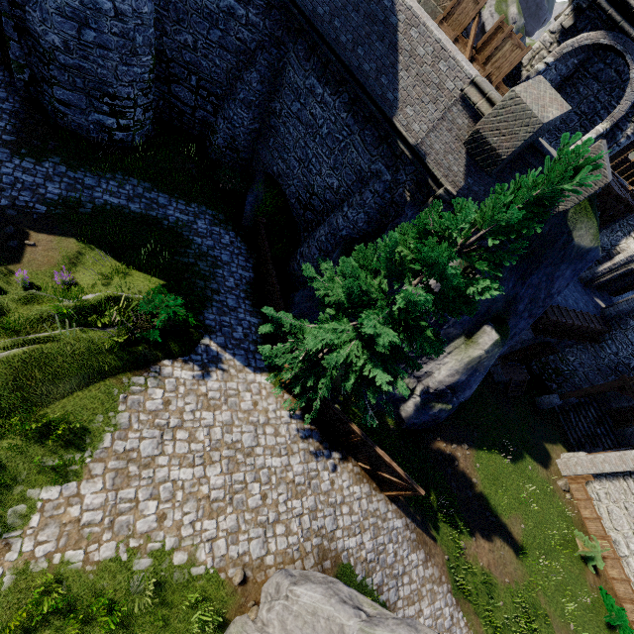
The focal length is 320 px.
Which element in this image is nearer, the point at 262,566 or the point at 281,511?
the point at 262,566

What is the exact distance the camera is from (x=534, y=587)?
616 inches

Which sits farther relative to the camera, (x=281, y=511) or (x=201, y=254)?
(x=201, y=254)

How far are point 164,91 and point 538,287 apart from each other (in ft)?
67.2

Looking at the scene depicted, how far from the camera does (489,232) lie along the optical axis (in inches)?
275

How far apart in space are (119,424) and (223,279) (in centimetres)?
729

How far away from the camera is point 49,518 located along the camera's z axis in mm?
6582

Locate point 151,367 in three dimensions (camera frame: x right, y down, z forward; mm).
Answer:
(-4785, 1443, 9141)

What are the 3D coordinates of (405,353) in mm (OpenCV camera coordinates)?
(3011, 1228, 10766)

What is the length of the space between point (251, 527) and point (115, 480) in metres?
3.70

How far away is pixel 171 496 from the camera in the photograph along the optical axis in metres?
7.92

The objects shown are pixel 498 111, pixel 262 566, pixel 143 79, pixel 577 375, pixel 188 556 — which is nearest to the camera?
pixel 188 556

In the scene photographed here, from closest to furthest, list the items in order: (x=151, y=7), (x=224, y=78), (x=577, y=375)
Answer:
(x=151, y=7) < (x=224, y=78) < (x=577, y=375)

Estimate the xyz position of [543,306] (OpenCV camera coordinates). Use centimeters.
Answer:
(1068, -49, 1495)

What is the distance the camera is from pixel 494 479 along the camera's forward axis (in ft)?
57.3

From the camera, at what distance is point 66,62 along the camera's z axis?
1219 centimetres

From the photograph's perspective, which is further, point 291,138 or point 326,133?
point 291,138

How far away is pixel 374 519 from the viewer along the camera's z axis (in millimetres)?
11734

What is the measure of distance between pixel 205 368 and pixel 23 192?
965 centimetres

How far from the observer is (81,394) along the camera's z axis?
7816 millimetres

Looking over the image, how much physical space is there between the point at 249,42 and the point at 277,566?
66.2ft

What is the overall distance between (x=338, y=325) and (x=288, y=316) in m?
1.63

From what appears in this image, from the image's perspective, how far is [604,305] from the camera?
22.8 metres
